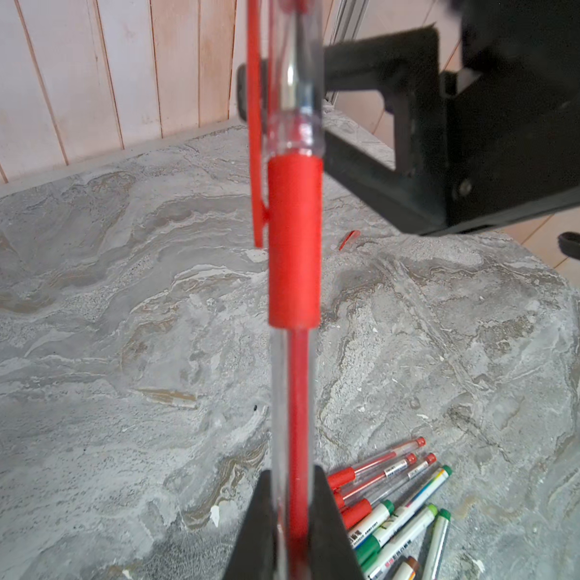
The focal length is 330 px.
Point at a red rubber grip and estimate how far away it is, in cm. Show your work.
Pixel: (304, 178)
Endpoints: (268, 241), (321, 241)
Size in the image = 321 − 268 = 53 px
Real size ≈ 1.1 cm
Depth = focal length × real size ÷ size in the image = 330 × 1.1 ÷ 53 = 6.8 cm
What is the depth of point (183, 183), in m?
0.420
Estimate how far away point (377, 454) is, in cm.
29.9
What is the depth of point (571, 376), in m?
0.418
